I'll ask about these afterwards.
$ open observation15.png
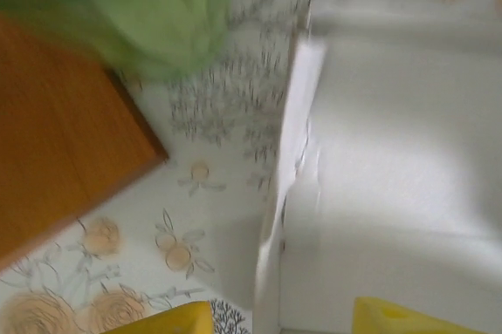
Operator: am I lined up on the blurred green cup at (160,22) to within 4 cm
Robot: no
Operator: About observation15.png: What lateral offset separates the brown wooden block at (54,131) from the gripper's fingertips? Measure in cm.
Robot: About 10 cm left, I think.
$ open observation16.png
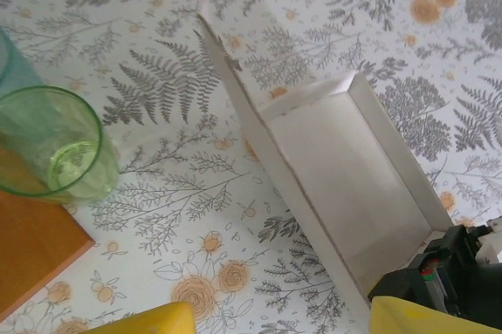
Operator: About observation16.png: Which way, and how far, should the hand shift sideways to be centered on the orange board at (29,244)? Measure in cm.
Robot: Probably 21 cm left.
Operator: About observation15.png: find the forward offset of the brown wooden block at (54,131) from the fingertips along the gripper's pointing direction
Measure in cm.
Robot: The brown wooden block at (54,131) is 7 cm ahead.
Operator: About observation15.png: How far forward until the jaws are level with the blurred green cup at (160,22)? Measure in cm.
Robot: Roughly 4 cm ahead of the tips.
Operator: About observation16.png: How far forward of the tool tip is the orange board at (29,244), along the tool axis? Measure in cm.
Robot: 17 cm or so.
